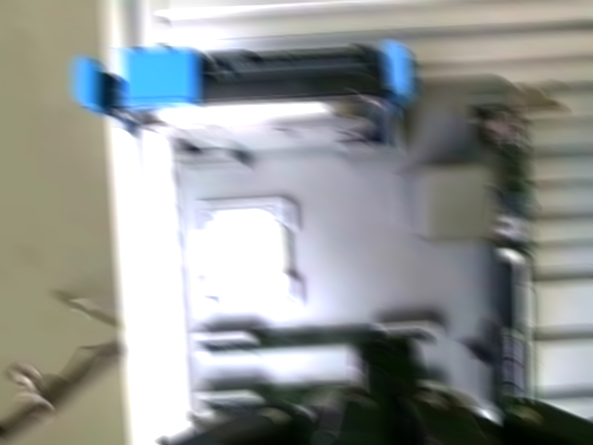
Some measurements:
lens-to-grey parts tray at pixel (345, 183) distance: 33.4 cm.
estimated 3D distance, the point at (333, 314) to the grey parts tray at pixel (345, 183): 8.2 cm.
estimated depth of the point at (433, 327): 31.3 cm.
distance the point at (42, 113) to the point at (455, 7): 115.7 cm.
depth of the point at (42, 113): 126.1 cm.
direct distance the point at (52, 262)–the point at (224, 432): 128.8 cm.
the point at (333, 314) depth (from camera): 33.8 cm.
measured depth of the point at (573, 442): 8.9 cm.
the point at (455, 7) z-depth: 33.0 cm.
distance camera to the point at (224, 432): 9.8 cm.
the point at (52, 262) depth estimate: 126.6 cm.
